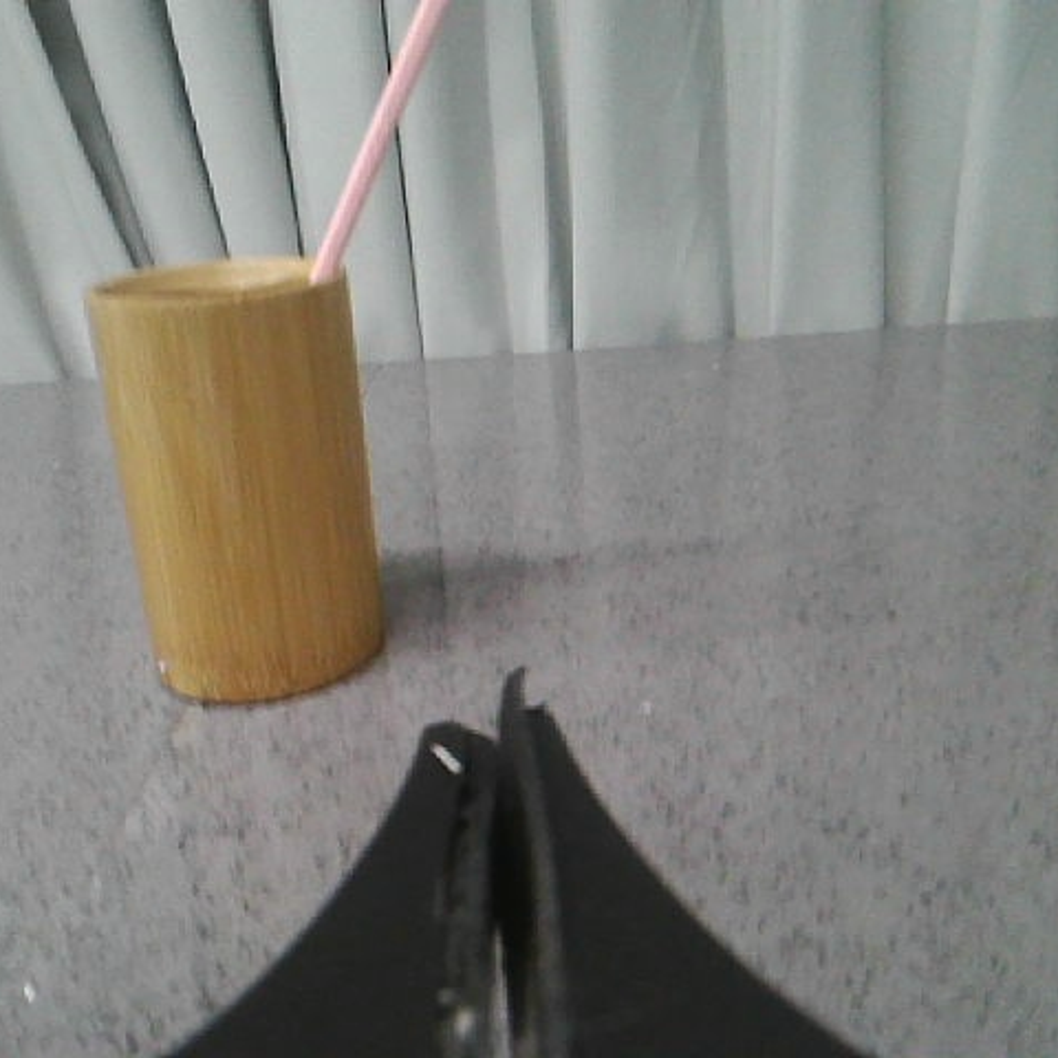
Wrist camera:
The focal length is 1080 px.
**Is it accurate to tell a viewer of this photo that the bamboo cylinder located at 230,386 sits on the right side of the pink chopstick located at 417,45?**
no

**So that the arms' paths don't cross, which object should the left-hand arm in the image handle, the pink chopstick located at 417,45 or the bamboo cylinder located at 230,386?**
the bamboo cylinder

